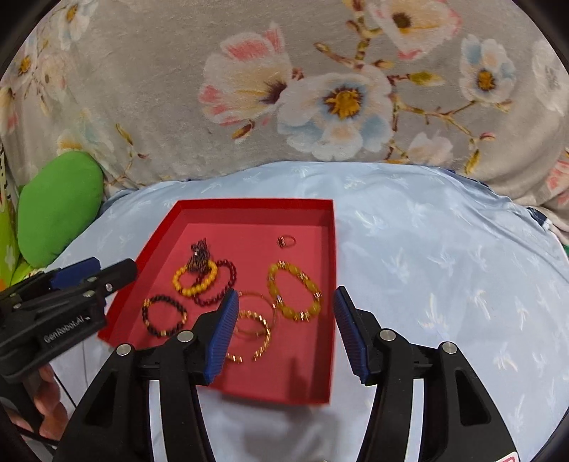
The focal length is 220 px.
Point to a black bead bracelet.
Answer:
(164, 316)

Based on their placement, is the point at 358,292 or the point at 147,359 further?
the point at 358,292

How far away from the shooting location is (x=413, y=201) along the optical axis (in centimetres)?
30.3

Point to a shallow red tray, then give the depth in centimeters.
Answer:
[256, 203], 30.2 centimeters

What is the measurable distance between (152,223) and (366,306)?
0.37m

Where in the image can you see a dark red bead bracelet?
[222,284]

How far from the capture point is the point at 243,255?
0.29 m

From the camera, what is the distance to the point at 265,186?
0.36m

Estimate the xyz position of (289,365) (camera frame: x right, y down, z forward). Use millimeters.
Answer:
(3, 120, 184)

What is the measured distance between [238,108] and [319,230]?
0.27 m

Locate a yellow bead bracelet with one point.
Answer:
(195,280)

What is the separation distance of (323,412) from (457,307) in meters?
0.20

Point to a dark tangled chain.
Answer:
[199, 254]

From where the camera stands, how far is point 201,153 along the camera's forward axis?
0.43 metres

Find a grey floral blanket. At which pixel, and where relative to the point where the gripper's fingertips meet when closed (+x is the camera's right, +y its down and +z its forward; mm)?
(160, 71), offset (-229, -341, 134)

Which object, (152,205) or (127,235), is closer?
(127,235)

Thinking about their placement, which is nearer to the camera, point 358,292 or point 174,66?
point 358,292

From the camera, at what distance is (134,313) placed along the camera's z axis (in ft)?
0.72

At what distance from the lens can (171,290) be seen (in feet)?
0.83

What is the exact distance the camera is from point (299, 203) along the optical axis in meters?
0.29

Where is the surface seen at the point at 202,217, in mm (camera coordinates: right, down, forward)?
(-132, -35, 333)

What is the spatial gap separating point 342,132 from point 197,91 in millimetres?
284

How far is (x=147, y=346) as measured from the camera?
19.7cm
